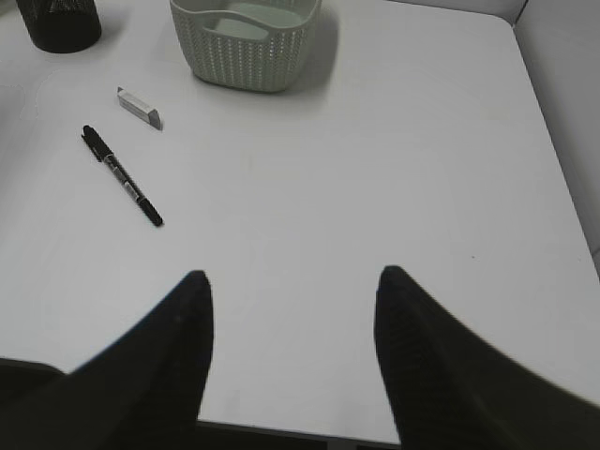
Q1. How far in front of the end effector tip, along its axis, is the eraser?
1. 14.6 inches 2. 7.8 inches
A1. 1

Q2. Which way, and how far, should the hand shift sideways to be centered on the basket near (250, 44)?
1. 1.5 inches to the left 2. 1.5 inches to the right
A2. 1

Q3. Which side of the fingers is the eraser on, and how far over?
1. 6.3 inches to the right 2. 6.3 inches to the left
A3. 2

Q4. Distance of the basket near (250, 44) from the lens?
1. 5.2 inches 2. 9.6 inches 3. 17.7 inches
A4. 3

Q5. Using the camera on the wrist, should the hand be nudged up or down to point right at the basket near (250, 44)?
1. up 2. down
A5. 1

